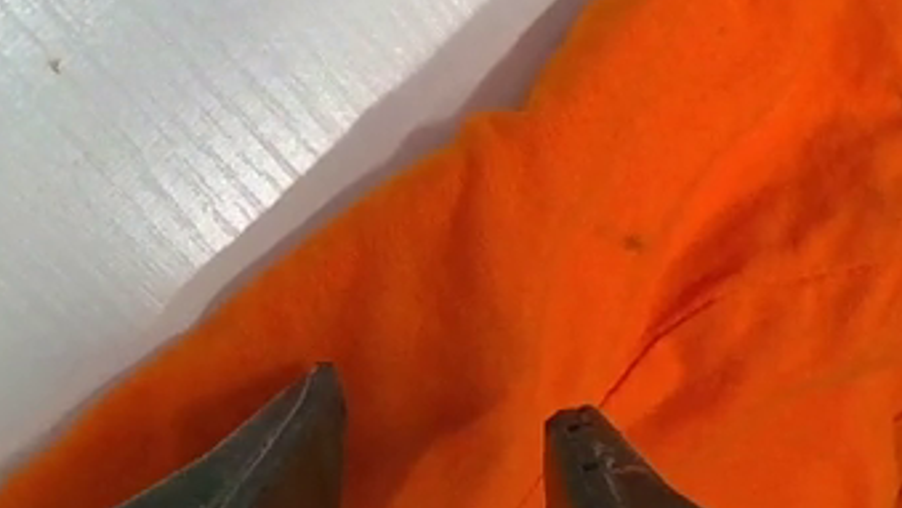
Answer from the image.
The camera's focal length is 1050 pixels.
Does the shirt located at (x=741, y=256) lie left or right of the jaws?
It's right for the shirt located at (x=741, y=256).

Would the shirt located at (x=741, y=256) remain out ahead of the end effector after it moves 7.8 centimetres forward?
No

